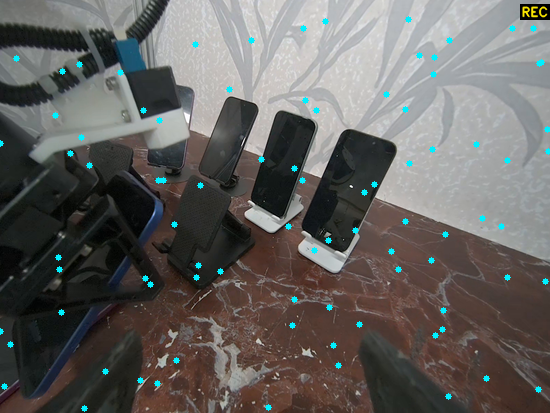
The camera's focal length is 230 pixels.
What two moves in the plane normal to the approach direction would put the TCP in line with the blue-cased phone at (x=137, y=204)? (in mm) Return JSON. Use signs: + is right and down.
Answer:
{"right_mm": -81, "down_mm": -16}
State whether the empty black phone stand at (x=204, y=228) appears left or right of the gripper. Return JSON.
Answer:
{"estimate": "left"}
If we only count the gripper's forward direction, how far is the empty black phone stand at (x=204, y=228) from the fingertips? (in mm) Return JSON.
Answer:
{"estimate_mm": 158}
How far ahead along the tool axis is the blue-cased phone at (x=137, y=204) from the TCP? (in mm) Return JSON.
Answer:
{"estimate_mm": 86}
